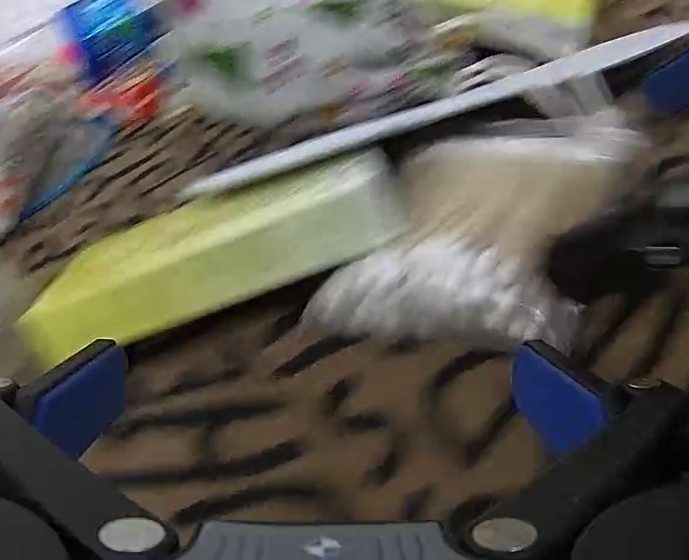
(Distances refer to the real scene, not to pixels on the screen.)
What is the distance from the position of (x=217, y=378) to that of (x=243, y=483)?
0.04 metres

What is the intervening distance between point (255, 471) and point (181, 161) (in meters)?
0.18

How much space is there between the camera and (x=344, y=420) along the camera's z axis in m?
0.16

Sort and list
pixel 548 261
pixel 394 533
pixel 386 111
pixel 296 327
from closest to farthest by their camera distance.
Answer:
pixel 394 533, pixel 548 261, pixel 296 327, pixel 386 111

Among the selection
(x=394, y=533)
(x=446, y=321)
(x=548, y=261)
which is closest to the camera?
(x=394, y=533)

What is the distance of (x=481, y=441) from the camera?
14.6 centimetres

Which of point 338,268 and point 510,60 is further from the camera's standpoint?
point 510,60

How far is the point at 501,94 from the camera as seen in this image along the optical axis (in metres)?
0.20

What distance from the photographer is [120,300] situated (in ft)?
0.58

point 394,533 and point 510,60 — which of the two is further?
point 510,60

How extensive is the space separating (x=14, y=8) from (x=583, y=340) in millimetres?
570

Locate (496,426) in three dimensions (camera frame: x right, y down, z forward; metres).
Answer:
(0.036, 0.036, 0.147)

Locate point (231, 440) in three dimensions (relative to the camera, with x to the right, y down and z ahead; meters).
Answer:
(-0.030, 0.043, 0.166)

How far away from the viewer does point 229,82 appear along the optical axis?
0.853 feet

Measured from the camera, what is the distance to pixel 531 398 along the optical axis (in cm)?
12.1

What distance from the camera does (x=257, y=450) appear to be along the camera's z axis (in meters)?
0.16

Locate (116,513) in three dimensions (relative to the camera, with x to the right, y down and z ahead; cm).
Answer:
(-2.5, 2.7, 6.6)

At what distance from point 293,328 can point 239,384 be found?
2.3 cm

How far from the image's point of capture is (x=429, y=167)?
189 millimetres

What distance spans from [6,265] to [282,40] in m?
0.17

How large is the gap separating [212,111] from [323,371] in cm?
16.7

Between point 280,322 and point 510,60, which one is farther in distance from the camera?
point 510,60

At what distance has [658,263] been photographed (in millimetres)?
112
